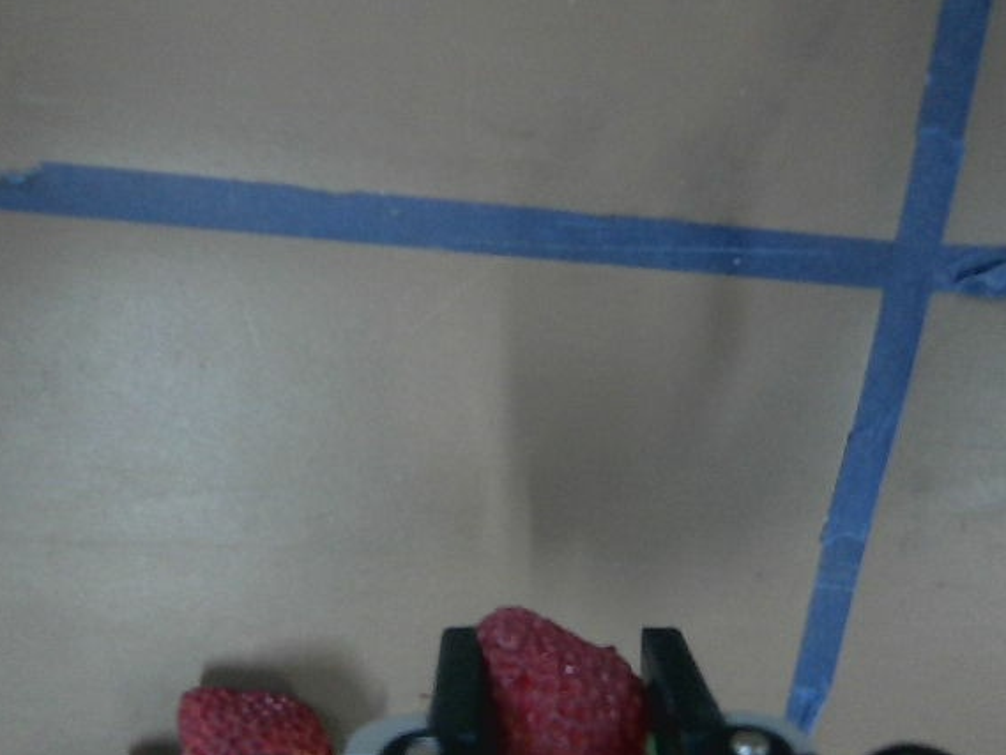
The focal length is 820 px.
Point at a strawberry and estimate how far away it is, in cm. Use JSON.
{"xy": [573, 739], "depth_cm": 12.6}
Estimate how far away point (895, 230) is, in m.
0.169
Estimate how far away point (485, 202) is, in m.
0.163
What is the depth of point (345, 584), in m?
0.185
